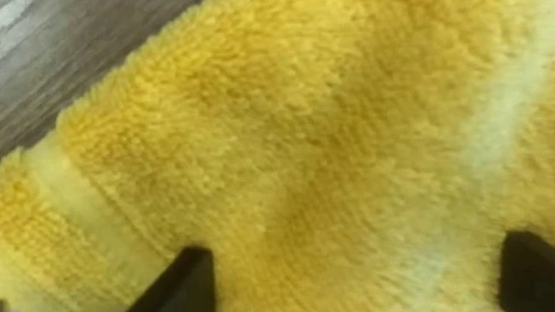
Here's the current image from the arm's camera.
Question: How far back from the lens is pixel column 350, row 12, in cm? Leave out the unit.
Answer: 13.1

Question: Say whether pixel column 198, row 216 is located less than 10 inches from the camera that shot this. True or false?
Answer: True

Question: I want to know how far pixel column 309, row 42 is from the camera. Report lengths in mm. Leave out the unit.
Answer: 131

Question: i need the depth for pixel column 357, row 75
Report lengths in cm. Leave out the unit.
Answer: 13.4

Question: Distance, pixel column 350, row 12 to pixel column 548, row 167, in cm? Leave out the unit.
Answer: 6.4

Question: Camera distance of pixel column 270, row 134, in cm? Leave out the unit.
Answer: 13.5

